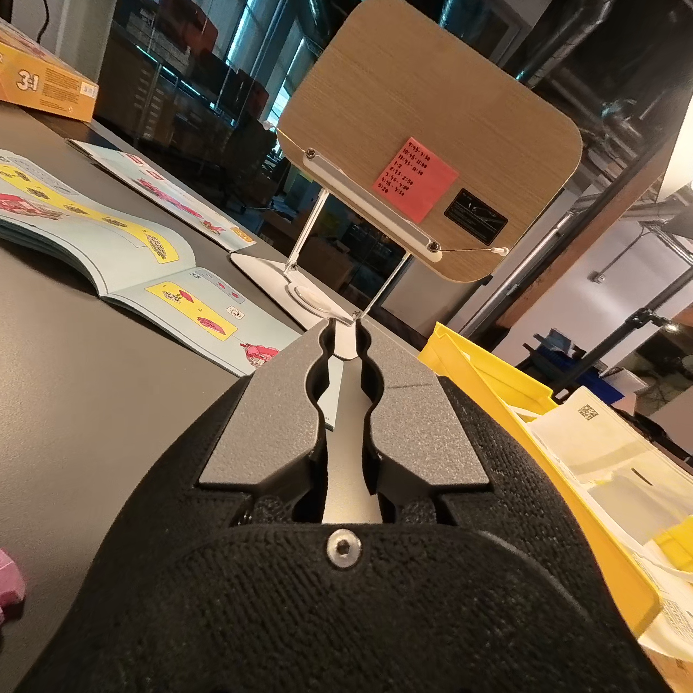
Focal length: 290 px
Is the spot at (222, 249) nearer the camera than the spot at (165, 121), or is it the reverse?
The spot at (222, 249).
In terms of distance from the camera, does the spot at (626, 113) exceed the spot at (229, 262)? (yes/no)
Yes.
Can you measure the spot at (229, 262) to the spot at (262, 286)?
Approximately 0.06 metres.
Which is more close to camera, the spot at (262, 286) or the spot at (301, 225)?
The spot at (262, 286).
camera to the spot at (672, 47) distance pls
Approximately 2.16 metres.
